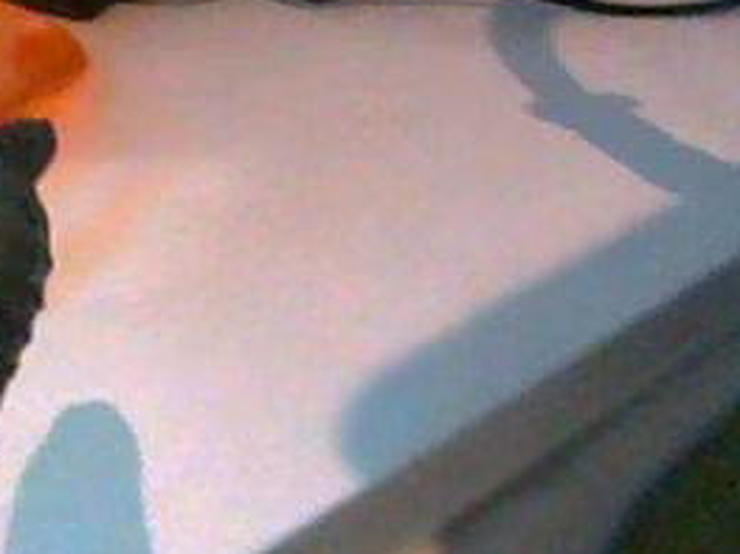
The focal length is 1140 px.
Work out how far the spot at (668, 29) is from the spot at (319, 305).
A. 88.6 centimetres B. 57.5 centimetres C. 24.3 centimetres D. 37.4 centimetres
C
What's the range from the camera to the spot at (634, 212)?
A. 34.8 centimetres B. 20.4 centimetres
A
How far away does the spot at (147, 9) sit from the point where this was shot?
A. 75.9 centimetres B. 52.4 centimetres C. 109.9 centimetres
B
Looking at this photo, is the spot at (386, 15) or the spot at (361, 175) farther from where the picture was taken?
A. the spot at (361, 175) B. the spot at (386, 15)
B
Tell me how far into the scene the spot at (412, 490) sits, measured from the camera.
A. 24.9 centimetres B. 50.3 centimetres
A
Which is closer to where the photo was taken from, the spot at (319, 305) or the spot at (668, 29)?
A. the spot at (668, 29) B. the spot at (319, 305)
B
